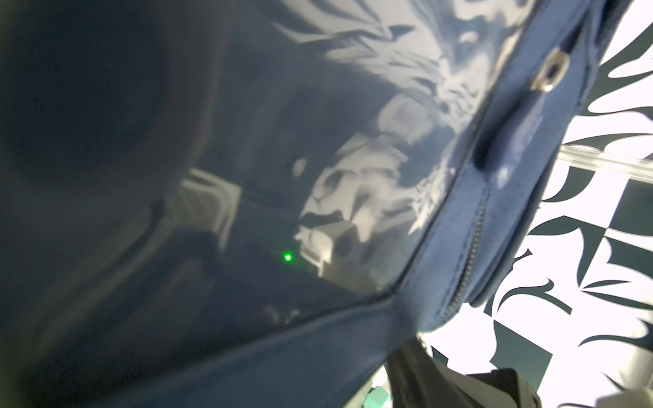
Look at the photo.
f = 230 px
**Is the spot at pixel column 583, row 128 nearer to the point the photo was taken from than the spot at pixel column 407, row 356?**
No

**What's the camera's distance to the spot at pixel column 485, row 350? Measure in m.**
~0.651 metres

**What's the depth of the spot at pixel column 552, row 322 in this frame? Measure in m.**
~0.591 metres

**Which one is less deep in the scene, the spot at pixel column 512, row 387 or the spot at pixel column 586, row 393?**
The spot at pixel column 512, row 387

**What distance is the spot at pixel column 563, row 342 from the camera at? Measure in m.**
~0.574 metres

